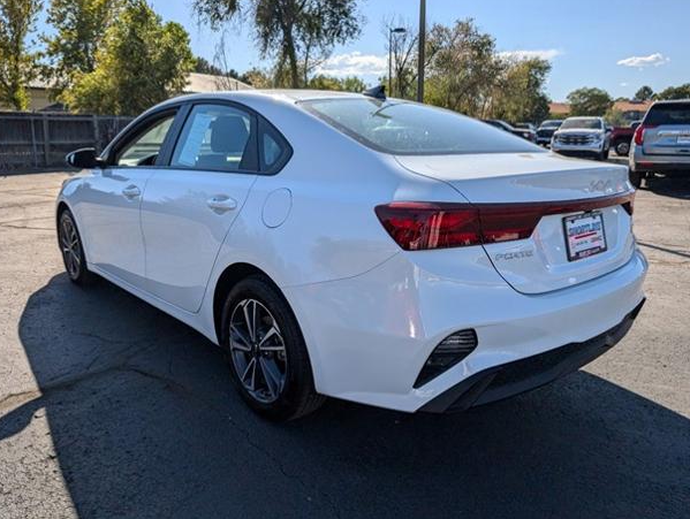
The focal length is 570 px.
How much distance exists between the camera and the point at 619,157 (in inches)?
1124

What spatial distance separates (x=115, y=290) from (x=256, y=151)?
2844mm

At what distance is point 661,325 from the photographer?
448 cm

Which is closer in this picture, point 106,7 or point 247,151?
point 247,151

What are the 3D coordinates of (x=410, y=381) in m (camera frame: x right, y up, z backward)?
(0.26, -0.49, -2.29)

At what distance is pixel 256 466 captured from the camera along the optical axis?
262cm

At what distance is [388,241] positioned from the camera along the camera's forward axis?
2.25m

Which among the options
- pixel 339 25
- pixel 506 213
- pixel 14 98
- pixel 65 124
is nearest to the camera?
pixel 506 213

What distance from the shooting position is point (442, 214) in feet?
7.20

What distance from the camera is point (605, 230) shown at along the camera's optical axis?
2786 mm

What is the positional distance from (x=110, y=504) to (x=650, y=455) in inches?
97.3

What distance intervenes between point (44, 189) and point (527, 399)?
513 inches

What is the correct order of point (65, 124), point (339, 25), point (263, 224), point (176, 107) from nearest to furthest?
1. point (263, 224)
2. point (176, 107)
3. point (65, 124)
4. point (339, 25)

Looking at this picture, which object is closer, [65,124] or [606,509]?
[606,509]

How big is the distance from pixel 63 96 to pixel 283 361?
34632 millimetres

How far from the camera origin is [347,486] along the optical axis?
2.50 meters

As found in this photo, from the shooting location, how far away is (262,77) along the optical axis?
27.5 meters

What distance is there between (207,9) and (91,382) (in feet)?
81.5

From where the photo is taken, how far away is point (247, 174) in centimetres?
298

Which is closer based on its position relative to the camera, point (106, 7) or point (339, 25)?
point (339, 25)

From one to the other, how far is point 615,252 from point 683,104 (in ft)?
39.0

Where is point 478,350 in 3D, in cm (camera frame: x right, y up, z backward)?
(52, -35, -223)

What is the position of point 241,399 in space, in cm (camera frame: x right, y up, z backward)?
(-59, -79, -322)
